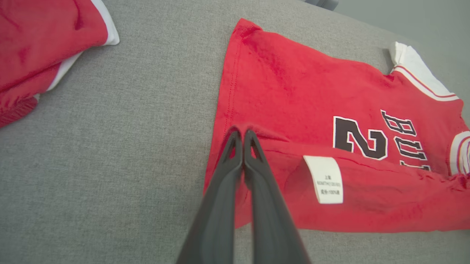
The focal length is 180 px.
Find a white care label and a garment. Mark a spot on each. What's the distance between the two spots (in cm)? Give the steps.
White care label: pixel (324, 168), depth ≈ 12.1 cm
Garment: pixel (324, 108), depth ≈ 22.3 cm
Difference across the image ≈ 7.1 cm
Depth difference = 22.3 − 12.1 = 10.2 cm
Total distance = √(difference across the image² + depth difference²) = √(7.1² + 10.2²) = 12.4 cm
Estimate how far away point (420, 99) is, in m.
0.273
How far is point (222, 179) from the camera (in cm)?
7.2
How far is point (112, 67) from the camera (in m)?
0.189
